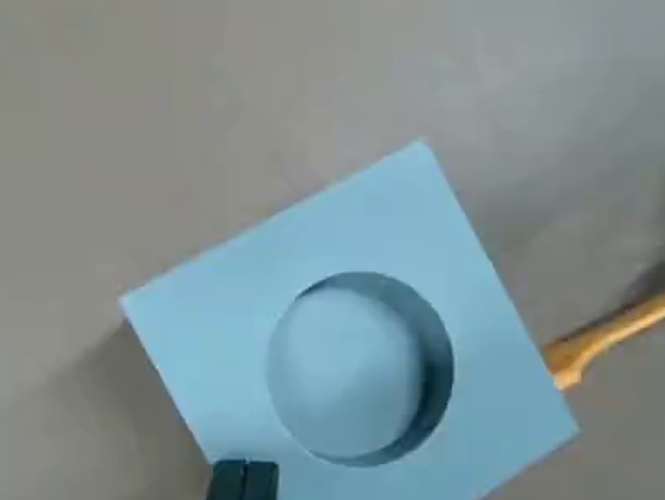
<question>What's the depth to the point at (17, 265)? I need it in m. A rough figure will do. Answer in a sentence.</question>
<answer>The camera sees the point at (17, 265) at a depth of 0.23 metres.</answer>
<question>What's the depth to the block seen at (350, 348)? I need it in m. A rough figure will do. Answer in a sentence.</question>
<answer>The range from the camera to the block seen at (350, 348) is 0.18 metres.</answer>
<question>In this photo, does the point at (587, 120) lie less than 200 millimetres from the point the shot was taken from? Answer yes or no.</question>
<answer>no</answer>
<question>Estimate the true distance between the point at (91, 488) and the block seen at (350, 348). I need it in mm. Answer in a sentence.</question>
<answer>Measured point to point, the point at (91, 488) and the block seen at (350, 348) are 114 millimetres apart.</answer>
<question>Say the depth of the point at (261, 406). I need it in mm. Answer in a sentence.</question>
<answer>The point at (261, 406) is at a depth of 161 millimetres.</answer>
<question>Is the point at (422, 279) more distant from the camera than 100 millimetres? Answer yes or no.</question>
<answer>yes</answer>
